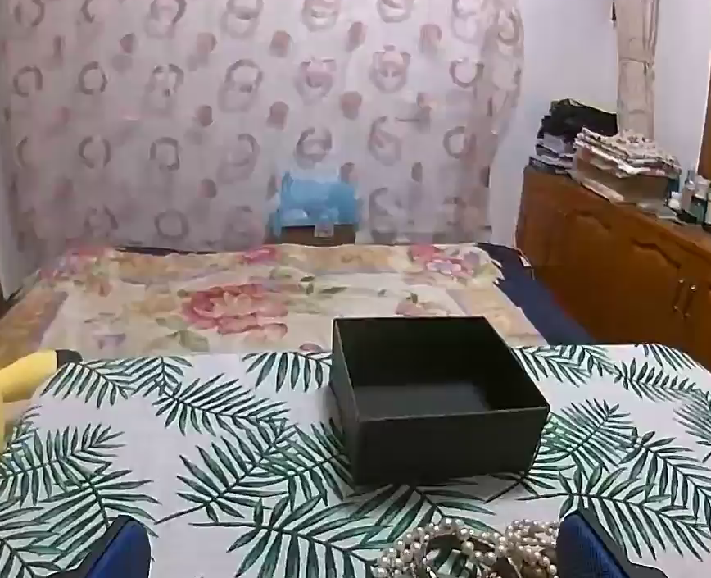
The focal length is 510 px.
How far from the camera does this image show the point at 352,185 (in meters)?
2.216

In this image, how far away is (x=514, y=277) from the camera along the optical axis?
4.876 ft

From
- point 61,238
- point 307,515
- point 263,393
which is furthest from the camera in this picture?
point 61,238

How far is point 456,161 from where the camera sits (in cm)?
221.6

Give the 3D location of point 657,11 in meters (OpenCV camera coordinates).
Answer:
(1.325, -1.321, 1.720)

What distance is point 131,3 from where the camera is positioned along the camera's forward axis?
5.647 feet

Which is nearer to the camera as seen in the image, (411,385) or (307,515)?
(307,515)

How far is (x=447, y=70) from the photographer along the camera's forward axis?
2.062m

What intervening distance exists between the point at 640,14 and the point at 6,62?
275.0 cm

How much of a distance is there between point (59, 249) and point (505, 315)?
6.322 feet

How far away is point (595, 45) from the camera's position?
6.831 feet

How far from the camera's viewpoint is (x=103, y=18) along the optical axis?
1714 millimetres

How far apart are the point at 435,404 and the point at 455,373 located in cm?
3.8

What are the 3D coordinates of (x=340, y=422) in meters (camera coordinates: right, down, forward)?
(-0.011, 0.099, 0.366)

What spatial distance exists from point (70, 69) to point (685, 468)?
7.656 ft

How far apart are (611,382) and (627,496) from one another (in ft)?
0.523

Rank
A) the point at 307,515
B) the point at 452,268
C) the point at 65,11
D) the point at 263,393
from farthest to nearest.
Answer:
the point at 65,11, the point at 452,268, the point at 263,393, the point at 307,515

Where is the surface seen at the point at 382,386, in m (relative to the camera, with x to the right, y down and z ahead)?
(0.022, 0.080, 0.410)

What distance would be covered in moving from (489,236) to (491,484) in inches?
83.58

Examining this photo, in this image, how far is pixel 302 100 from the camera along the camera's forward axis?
204.8 cm

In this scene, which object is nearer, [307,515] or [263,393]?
[307,515]

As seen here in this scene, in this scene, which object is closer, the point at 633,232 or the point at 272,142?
the point at 633,232

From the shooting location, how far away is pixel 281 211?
2.151m
